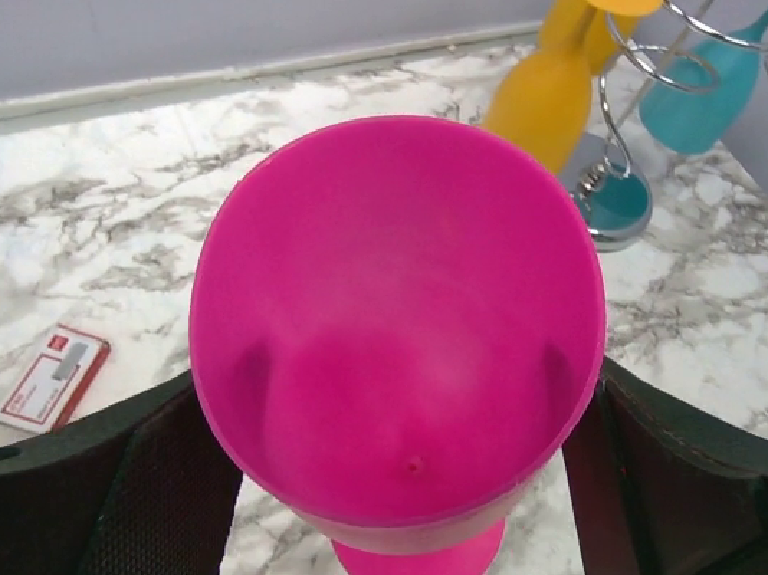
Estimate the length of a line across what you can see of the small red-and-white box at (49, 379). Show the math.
Real size ~ 3.9 cm
Endpoints: (29, 365), (78, 399)
Apparent size = sqrt((78 - 29)**2 + (399 - 365)**2) = 60 px
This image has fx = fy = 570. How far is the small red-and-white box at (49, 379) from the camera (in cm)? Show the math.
Distance from the camera = focal length * real size / apparent size = 570 * 3.9 / 60 = 37.0 cm
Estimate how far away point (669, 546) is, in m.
0.08
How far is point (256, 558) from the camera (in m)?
0.36
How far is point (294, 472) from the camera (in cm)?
12.8
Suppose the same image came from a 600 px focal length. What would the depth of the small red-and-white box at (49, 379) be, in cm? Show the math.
Distance from the camera = focal length * real size / apparent size = 600 * 3.9 / 60 = 39.0 cm
